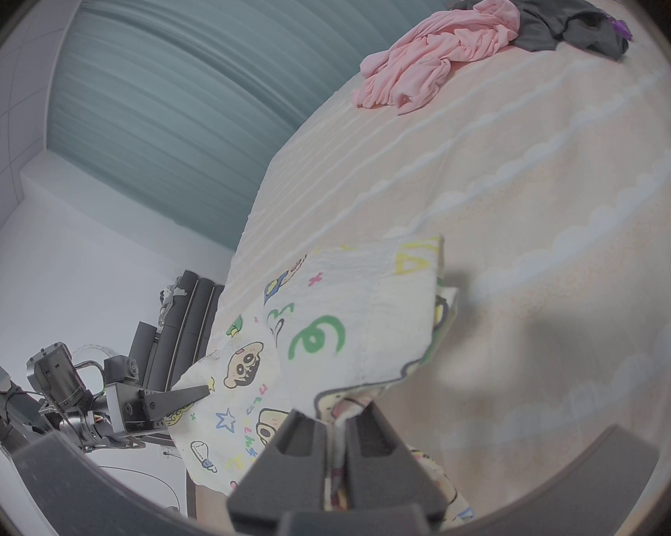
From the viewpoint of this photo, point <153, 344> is 123.2 cm away.
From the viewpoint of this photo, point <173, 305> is 144.3 cm away.
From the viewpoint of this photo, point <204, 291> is 174.0 cm away.
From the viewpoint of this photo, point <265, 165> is 154.6 cm away.
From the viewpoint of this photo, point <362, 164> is 27.7 cm away.
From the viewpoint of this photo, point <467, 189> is 13.9 cm away.
